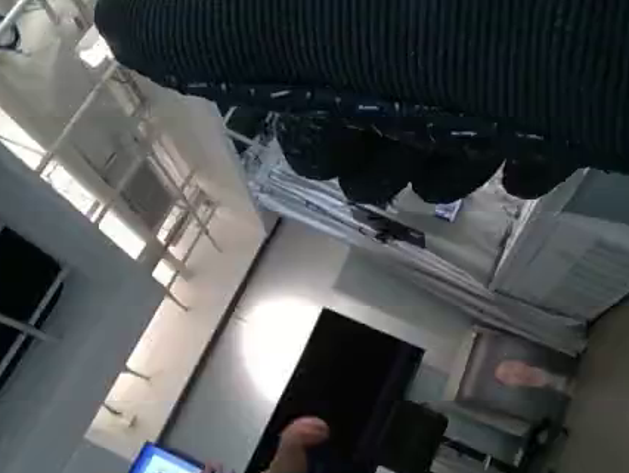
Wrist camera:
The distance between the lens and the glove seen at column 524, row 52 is 7.0cm.
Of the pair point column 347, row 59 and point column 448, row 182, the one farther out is point column 448, row 182.
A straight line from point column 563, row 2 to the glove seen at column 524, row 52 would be 0.7cm long.
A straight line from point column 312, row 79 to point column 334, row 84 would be 0.3cm long.
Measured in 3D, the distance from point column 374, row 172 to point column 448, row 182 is 1.8cm.
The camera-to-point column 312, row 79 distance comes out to 8.3cm.
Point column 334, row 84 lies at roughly 8.2cm from the camera.
